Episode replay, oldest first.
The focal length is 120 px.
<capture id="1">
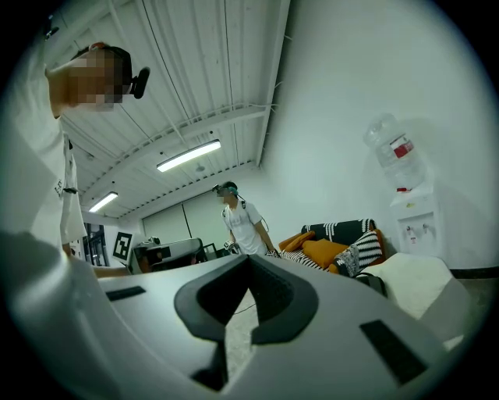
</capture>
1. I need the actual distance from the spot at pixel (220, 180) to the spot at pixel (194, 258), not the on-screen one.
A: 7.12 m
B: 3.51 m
B
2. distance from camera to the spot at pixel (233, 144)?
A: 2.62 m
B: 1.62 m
A
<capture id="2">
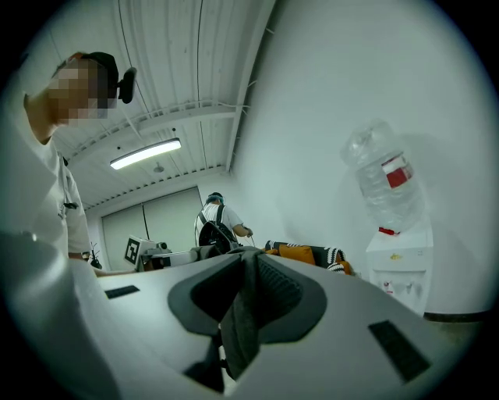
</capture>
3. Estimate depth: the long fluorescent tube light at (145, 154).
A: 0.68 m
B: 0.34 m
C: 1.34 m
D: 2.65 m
C
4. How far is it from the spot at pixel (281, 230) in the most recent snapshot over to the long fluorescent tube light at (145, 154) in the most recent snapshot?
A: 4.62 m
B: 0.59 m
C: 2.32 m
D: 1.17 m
C
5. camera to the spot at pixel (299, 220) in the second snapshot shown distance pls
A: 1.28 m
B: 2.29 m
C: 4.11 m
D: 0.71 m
A
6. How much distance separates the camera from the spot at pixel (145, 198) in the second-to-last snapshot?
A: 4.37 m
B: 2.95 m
B
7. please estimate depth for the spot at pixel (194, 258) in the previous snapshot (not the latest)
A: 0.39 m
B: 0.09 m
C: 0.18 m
C
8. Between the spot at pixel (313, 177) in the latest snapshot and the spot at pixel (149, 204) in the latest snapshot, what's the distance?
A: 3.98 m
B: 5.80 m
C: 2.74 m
A
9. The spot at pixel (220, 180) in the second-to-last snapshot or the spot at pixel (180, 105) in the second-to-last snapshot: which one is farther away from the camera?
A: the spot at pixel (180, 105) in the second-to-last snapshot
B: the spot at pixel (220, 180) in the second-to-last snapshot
B
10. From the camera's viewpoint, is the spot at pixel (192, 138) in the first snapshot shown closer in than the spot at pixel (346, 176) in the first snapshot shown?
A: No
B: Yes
A
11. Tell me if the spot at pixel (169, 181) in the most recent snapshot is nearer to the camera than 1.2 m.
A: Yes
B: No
B
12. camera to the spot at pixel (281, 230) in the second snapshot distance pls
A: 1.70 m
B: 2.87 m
A
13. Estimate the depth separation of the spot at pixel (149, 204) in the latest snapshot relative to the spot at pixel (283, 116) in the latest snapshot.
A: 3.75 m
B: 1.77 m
B
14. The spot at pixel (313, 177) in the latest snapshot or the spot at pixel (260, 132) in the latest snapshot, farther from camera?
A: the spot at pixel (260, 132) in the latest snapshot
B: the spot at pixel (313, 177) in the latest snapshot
A
